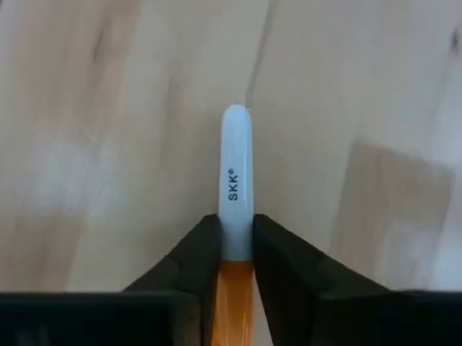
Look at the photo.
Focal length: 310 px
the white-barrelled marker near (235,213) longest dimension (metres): 0.048
